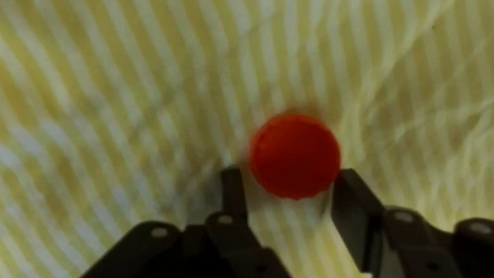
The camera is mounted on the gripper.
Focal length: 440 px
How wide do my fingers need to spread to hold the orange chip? 35 millimeters
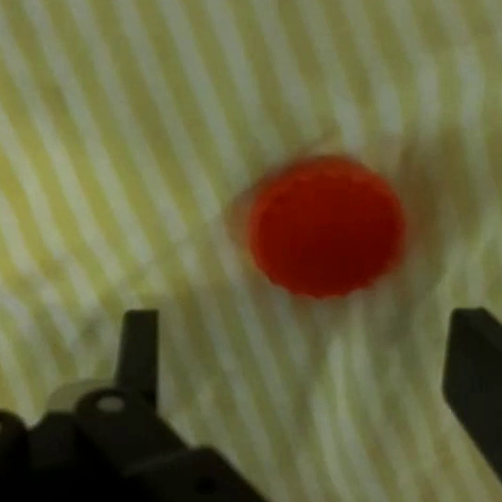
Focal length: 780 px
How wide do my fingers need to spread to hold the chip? 33 millimeters
